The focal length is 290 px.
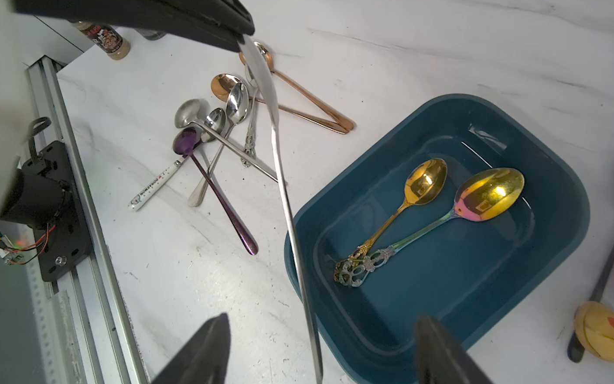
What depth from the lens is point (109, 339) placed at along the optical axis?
1.235 feet

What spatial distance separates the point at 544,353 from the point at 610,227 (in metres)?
0.129

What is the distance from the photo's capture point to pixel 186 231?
0.387 meters

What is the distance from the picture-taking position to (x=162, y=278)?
378 millimetres

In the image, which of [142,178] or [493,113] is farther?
[142,178]

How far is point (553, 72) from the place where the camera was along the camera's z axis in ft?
1.041

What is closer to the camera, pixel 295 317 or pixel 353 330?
pixel 353 330

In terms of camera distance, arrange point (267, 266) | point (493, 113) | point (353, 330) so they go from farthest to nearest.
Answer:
point (267, 266) > point (353, 330) > point (493, 113)

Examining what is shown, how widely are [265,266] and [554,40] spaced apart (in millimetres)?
428

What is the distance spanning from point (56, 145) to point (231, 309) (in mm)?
382

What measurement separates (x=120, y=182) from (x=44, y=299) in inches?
6.44

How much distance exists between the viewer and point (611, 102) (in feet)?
0.965

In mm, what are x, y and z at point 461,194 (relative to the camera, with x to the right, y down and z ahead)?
(157, 2, 292)

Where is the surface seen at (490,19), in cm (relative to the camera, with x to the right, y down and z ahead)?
(24.0, -21.0, 35.4)

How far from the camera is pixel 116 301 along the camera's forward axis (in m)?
0.388

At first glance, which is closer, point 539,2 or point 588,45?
point 588,45

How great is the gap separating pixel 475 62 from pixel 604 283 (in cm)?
25.1

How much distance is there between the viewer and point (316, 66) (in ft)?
1.321

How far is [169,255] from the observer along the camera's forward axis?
38.4cm

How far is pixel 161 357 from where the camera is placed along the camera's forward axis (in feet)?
1.158

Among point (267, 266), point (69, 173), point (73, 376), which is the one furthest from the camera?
point (69, 173)

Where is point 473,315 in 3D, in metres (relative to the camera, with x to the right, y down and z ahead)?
(0.142, 0.097, 0.251)

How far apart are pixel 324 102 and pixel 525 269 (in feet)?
0.903
